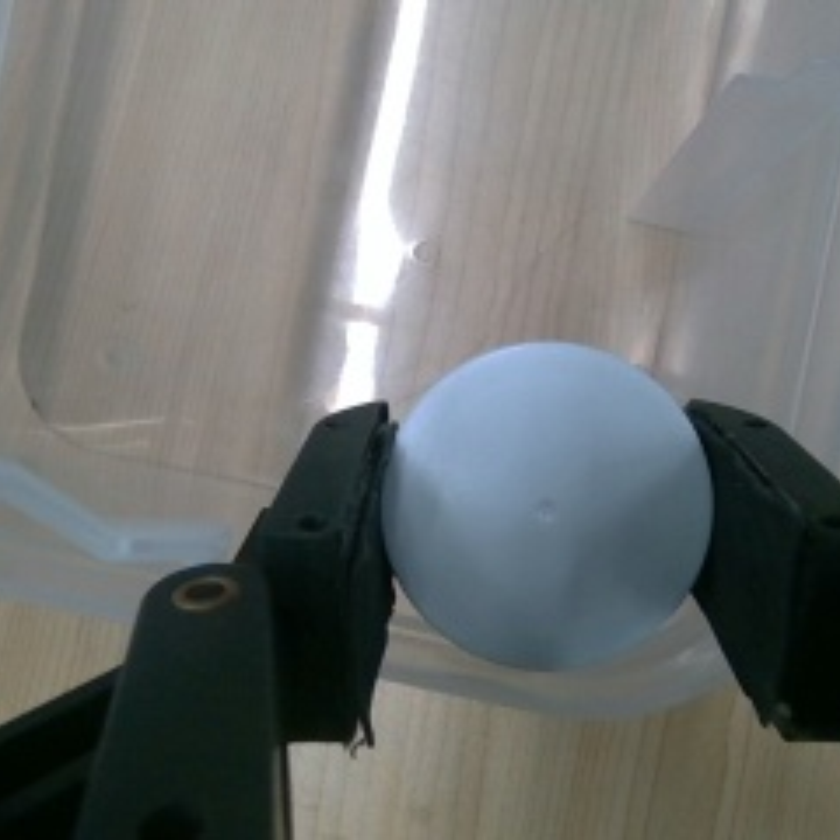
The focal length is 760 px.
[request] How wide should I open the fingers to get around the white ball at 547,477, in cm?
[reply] 3.9 cm.
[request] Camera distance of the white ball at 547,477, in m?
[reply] 0.085 m.
